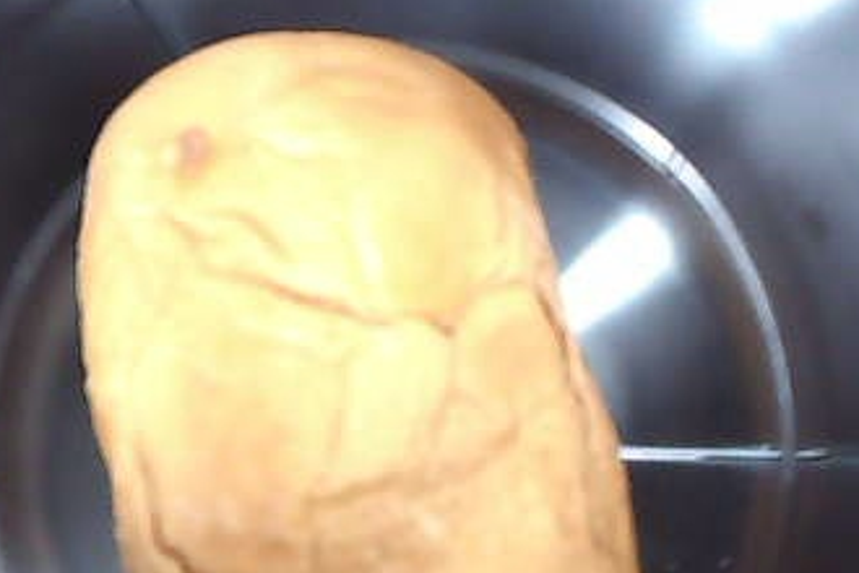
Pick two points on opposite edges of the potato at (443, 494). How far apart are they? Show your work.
True size ≈ 4.3 cm
Edges: (124, 560), (618, 458)
Apparent size = √((618 - 124)² + (560 - 458)²) = 504 px
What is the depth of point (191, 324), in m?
0.093
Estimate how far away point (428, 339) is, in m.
0.093
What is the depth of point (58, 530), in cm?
16.9
